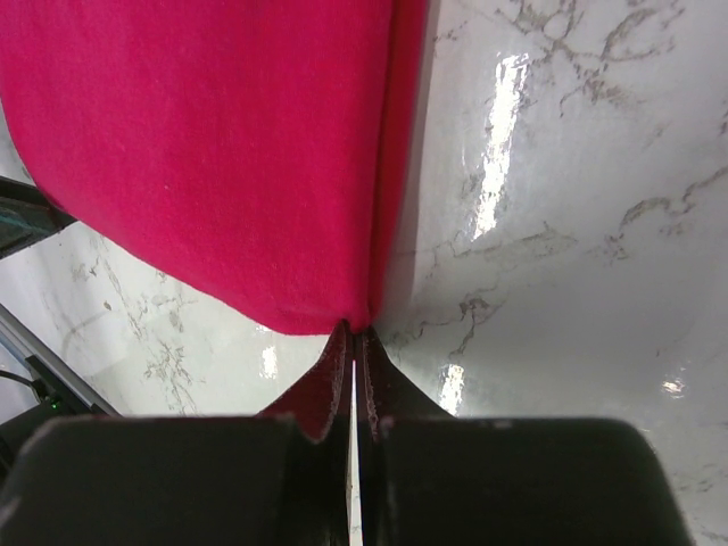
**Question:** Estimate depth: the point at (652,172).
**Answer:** 85 mm

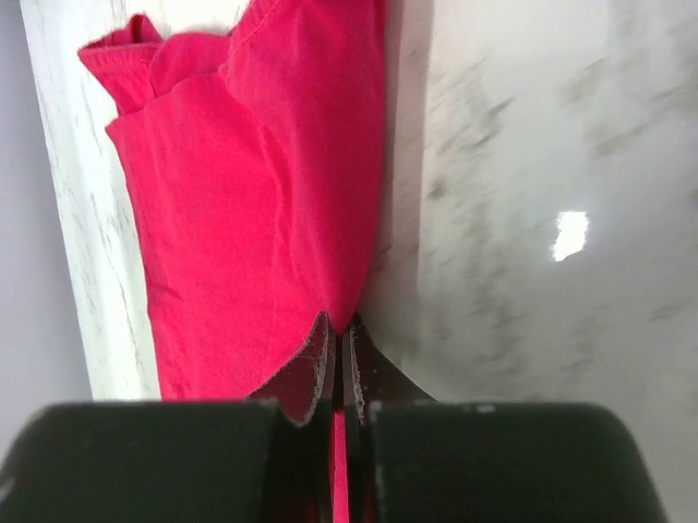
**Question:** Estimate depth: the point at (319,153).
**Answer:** 123 mm

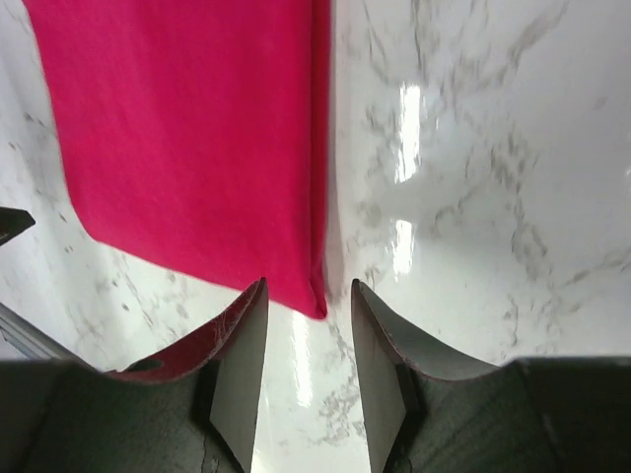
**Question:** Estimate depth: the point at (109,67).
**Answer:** 223 mm

